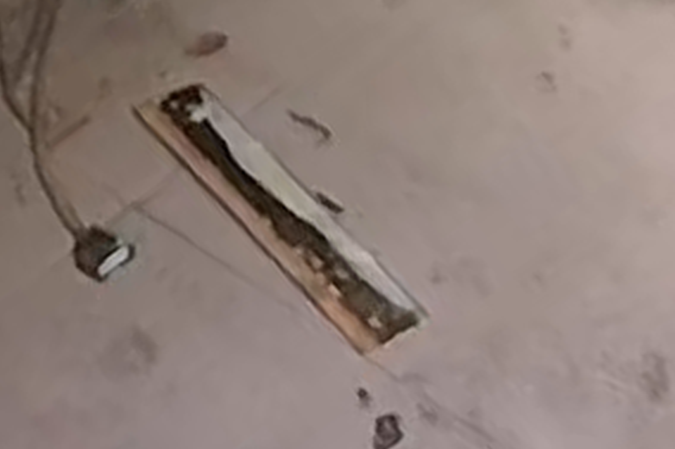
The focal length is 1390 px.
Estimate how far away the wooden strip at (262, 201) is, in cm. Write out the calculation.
Opposite edges: (162, 94), (397, 338)
True size ~ 28.1 cm
Size in pixels = sqrt((397 - 162)**2 + (338 - 94)**2) = 339 px
Distance from the camera = focal length * true size / size in pixels = 1390 * 28.1 / 339 = 115.2 cm
